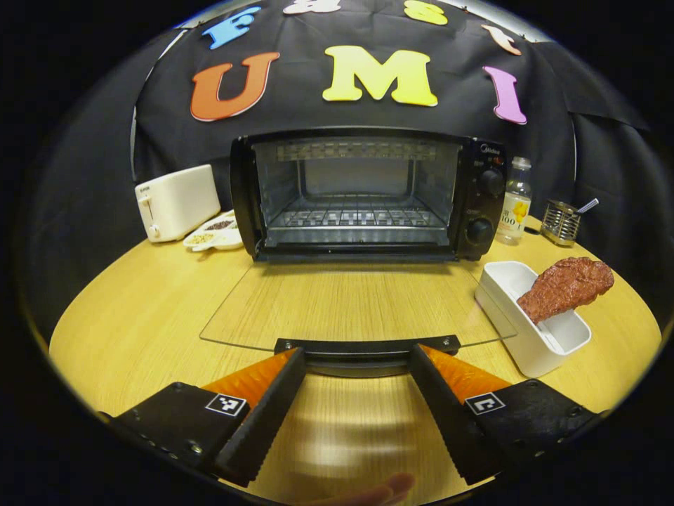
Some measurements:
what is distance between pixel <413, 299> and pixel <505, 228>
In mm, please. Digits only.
256

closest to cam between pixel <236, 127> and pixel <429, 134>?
pixel <429, 134>

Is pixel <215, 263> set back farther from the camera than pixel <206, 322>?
Yes

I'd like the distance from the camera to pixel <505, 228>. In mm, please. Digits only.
316

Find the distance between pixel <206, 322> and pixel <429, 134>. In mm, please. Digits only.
329

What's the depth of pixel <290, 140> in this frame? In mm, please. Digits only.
208

